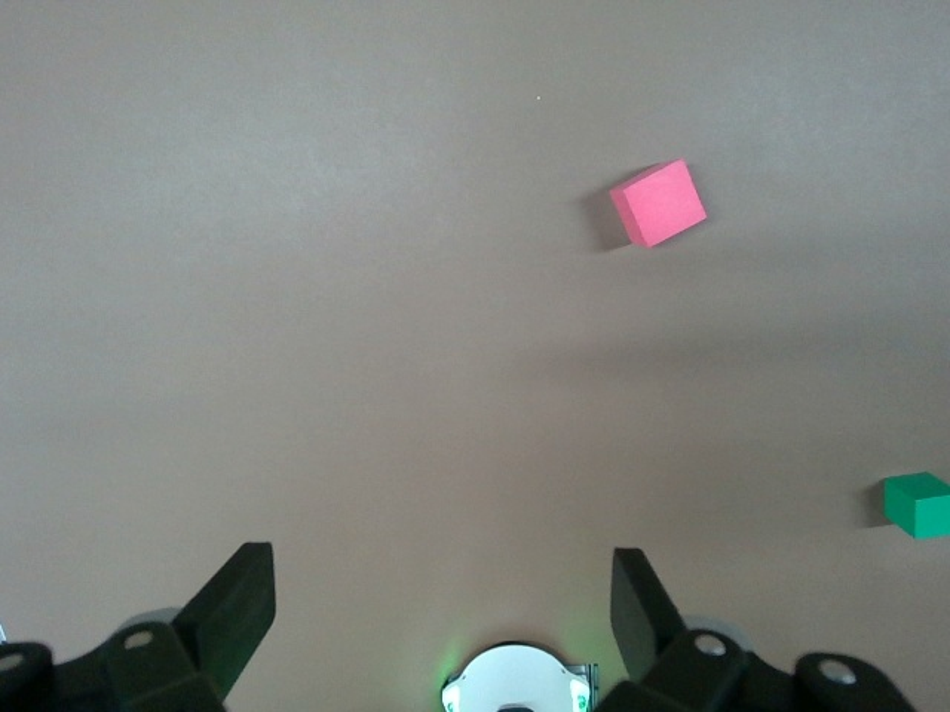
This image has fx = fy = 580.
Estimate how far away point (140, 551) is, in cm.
69.5
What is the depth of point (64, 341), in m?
0.626
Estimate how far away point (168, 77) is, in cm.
55.4
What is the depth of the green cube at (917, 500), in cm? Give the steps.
Physical size ≈ 7.3 cm
Edges: (917, 473), (917, 537)
Apparent size = 537 - 473 = 64 px
Depth = focal length × physical size / apparent size = 580 × 7.3 / 64 = 66.2 cm
